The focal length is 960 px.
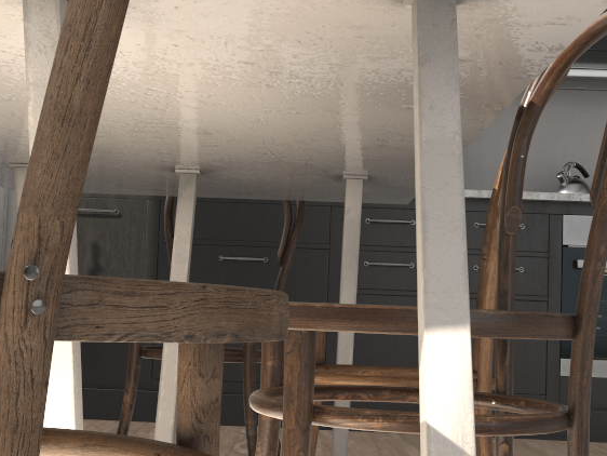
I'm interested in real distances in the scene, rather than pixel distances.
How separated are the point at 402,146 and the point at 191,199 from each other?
56cm

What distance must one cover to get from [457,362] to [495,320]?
255mm

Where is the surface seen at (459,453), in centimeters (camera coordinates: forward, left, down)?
(72, -12, 17)

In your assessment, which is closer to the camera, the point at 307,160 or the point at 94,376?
the point at 307,160

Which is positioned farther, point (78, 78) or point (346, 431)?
point (346, 431)

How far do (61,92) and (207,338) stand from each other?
0.49 ft

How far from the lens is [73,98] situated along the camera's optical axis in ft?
1.25

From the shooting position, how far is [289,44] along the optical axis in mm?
1120

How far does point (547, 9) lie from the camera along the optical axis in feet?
3.18

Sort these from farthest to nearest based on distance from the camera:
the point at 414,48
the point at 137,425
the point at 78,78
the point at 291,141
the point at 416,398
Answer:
the point at 137,425 → the point at 291,141 → the point at 416,398 → the point at 414,48 → the point at 78,78

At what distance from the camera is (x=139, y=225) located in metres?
3.76

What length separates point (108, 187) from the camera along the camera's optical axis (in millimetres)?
2487

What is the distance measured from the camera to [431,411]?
73cm

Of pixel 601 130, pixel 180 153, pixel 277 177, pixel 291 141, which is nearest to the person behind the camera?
pixel 291 141

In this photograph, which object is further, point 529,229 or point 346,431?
point 529,229

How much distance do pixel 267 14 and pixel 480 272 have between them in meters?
1.04

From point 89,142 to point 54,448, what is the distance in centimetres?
41

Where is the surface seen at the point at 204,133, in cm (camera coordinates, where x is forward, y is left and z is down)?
(169, 17, -17)

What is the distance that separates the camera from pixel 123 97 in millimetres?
1424

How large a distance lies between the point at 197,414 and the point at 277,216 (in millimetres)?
3081

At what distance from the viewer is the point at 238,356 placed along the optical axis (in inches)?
88.9

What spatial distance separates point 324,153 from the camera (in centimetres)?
186

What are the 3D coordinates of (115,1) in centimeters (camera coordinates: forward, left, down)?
(38, 8, -9)
